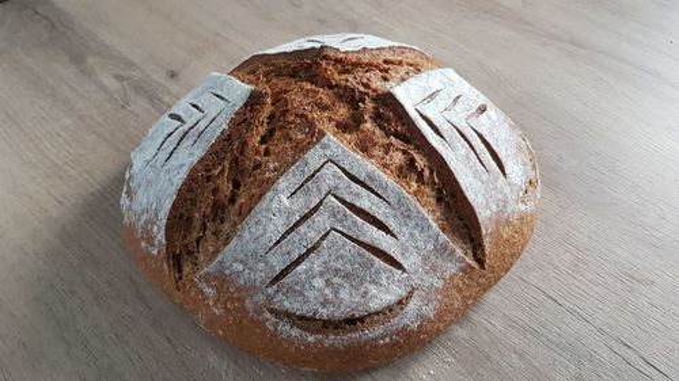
Question: The round loaf of bread near (329, 201) less wide than 10 cm? Answer yes or no.
Answer: No.

Question: Tell me how far into the scene the round loaf of bread near (329, 201) sits, measured from the camera. Tell me briefly.
Answer: I'd say 54.8 cm.

